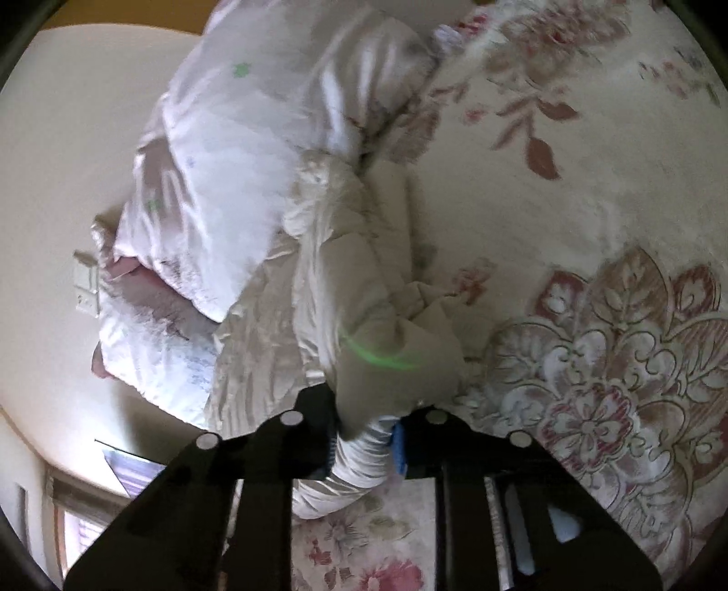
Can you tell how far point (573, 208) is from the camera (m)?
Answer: Roughly 0.097m from the viewpoint.
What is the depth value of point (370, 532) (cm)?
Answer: Looks like 10.6cm.
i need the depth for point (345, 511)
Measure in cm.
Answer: That's 12.7cm.
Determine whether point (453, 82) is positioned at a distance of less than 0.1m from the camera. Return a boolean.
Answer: false
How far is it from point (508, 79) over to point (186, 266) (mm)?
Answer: Straight line: 453mm.
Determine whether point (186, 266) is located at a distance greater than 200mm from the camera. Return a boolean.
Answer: true
